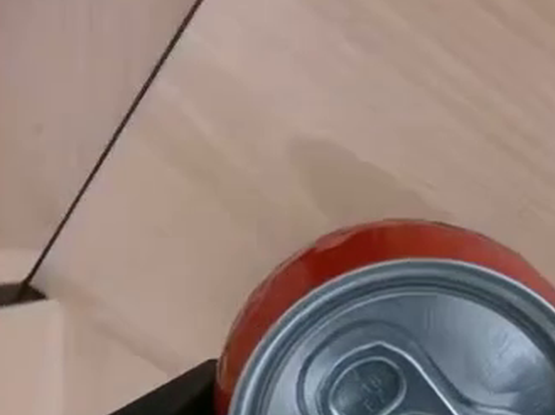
The Euclidean distance from the gripper fingertips to the can @ (414, 402) is 28 millimetres.
